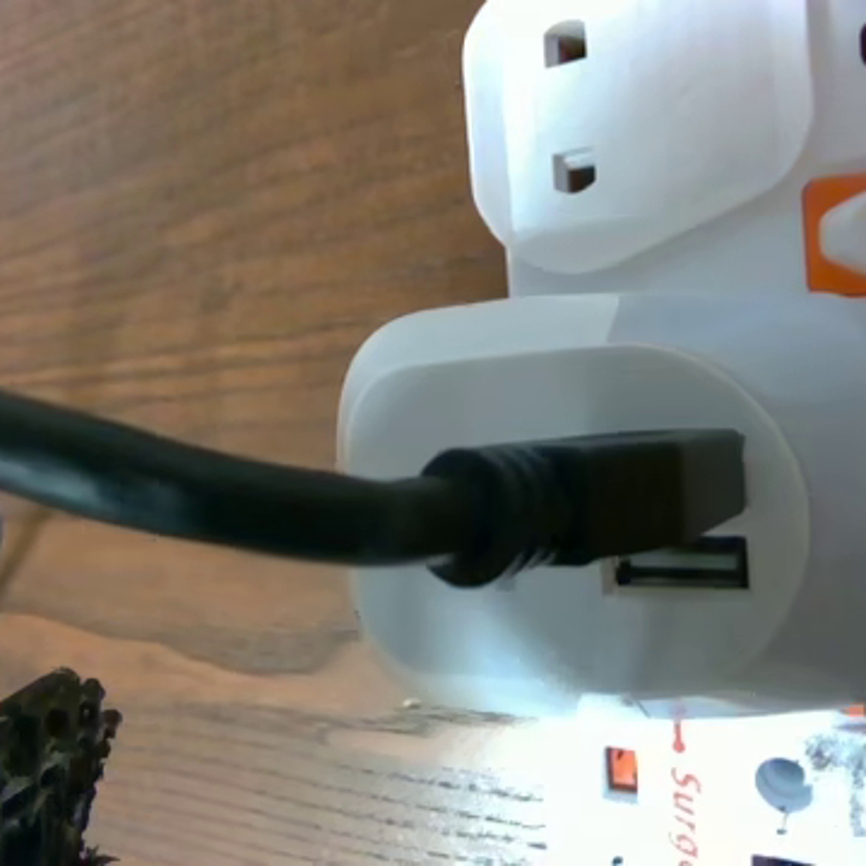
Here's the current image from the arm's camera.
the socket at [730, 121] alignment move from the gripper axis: 3.5 cm right, 6.6 cm up
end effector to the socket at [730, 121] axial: 3.6 cm
